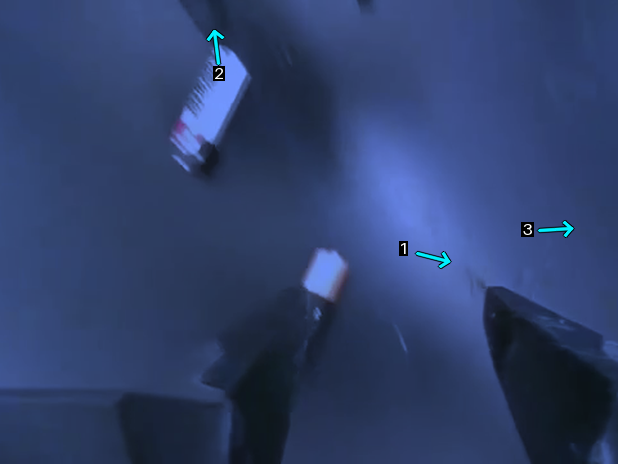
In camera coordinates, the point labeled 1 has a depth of 17 cm.
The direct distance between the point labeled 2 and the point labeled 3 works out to 18 cm.
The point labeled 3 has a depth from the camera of 16 cm.
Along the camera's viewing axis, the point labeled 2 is 20 cm out.
